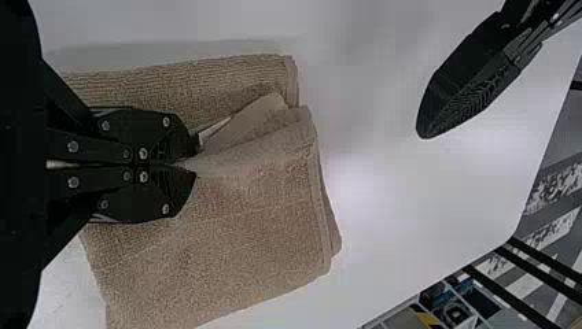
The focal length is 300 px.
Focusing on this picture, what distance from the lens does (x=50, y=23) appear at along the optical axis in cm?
17.4

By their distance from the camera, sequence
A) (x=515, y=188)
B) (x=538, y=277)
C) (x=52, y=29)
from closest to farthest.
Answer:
(x=52, y=29) → (x=515, y=188) → (x=538, y=277)

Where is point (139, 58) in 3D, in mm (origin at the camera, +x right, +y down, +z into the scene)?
(-106, -71, 201)

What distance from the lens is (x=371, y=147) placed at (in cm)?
32.8

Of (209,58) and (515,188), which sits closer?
(209,58)

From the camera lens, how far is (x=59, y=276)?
0.761ft

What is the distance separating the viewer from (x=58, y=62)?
0.599ft

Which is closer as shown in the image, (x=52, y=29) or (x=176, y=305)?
(x=52, y=29)

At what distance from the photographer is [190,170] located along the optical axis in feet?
0.70

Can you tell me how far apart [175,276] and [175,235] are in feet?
0.12

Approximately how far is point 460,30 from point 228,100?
269 mm

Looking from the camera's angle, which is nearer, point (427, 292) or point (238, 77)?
point (238, 77)

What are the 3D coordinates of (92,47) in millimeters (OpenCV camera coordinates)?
(-128, -74, 187)

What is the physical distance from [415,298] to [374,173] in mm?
2207

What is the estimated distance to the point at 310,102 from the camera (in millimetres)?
274

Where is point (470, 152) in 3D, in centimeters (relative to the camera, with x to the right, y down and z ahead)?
(24.7, -1.5, 42.0)

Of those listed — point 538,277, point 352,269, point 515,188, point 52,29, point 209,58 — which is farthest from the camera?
point 538,277

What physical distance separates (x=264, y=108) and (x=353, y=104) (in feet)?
0.34

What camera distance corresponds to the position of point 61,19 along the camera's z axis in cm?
17.5

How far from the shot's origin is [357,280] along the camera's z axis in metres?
0.41

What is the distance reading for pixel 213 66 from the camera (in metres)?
0.22

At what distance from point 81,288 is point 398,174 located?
1.115 feet

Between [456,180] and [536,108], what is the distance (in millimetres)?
178
